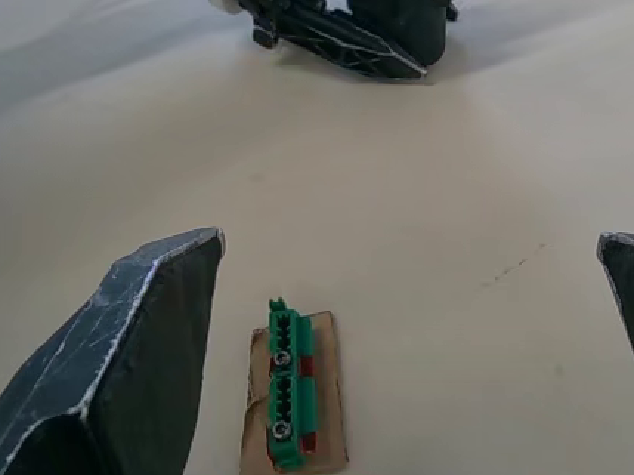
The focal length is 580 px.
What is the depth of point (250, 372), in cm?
17.6
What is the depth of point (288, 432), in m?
0.155
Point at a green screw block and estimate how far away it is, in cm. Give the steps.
Position in the image: (293, 409)
Endpoints: (292, 469), (294, 311)
Size in the image = √((294 − 292)² + (469 − 311)²) = 158 px
True size ≈ 4.6 cm
Depth = focal length × true size / size in the image = 580 × 4.6 / 158 = 16.9 cm
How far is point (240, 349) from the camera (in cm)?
18.3
